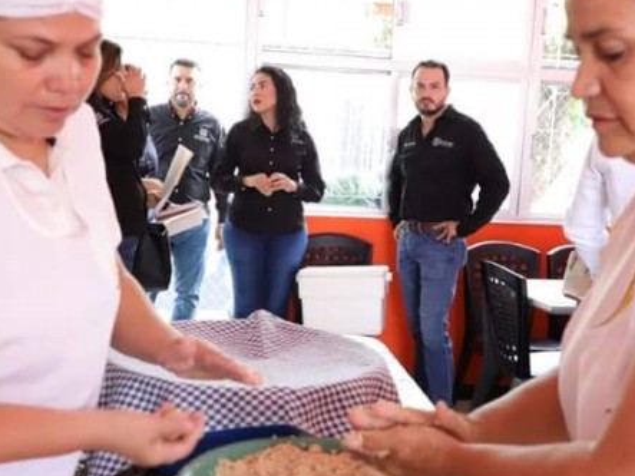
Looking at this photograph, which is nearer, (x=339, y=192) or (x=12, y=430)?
(x=12, y=430)

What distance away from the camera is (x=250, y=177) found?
397 centimetres

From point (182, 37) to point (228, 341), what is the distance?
306 centimetres

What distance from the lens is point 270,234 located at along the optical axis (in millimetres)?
4012

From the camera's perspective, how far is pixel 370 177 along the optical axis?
4.71 meters

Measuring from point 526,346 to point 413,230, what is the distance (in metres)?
1.10

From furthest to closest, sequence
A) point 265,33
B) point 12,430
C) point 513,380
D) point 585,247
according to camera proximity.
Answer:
point 265,33
point 513,380
point 585,247
point 12,430

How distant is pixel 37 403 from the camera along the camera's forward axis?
935 millimetres

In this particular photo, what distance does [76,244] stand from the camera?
0.97 m

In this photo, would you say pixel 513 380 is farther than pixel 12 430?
Yes

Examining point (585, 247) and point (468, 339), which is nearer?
point (585, 247)

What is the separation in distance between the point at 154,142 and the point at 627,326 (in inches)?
141

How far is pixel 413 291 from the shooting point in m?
4.20

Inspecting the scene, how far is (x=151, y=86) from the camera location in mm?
4426

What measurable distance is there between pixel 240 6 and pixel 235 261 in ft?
4.47

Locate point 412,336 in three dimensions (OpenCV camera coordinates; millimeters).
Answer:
(489, 511, 4395)

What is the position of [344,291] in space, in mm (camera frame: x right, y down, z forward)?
(131, 263, 4119)

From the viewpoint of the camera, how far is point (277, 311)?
408cm

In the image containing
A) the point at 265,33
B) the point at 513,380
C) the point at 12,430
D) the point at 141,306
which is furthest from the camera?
the point at 265,33

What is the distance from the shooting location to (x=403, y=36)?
179 inches

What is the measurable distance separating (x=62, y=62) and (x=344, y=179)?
3.79 metres

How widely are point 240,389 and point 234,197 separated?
110 inches

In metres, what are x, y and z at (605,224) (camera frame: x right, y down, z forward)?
(1.02, -0.05, 3.04)
